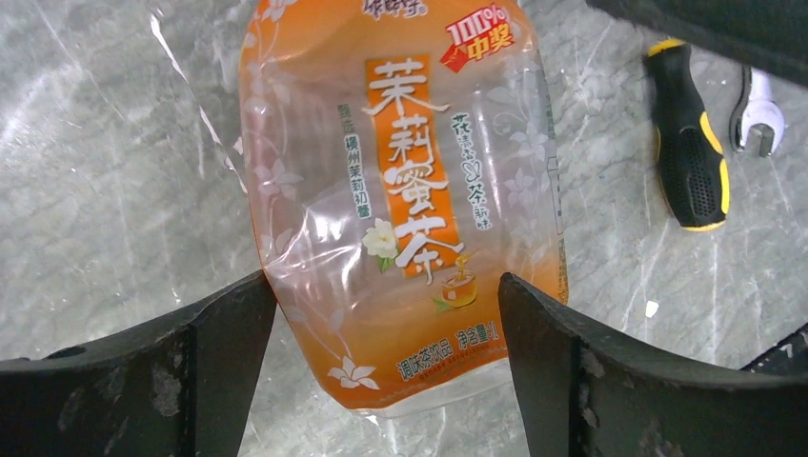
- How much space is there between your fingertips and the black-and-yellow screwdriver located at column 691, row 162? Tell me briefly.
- Something like 17.7 centimetres.
